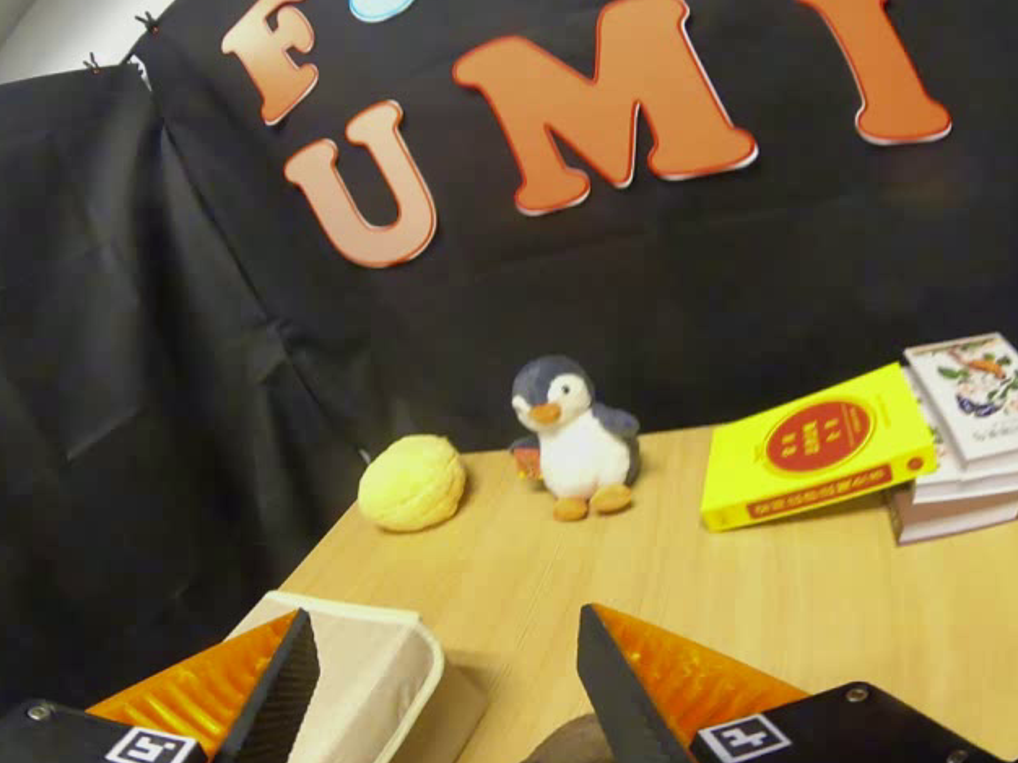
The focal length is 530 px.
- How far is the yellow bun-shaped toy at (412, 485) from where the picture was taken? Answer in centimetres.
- 76.9 cm
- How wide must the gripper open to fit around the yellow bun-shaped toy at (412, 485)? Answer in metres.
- 0.157 m
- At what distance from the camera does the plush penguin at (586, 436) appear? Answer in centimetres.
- 67.5 cm
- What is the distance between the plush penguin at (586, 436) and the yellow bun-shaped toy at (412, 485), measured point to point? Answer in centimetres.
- 26.4 cm
